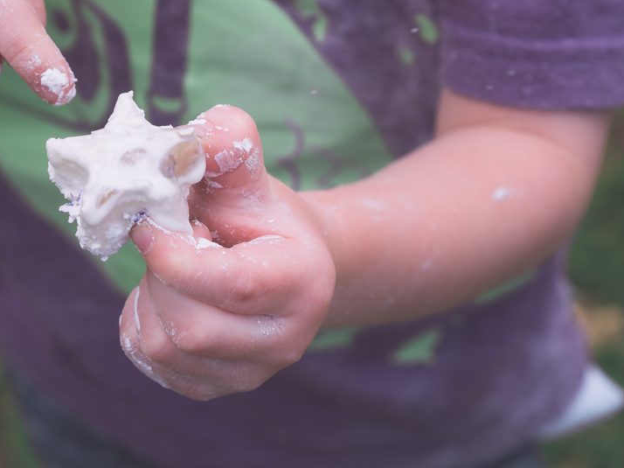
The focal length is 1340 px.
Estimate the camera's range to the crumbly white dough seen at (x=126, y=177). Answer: 347 mm
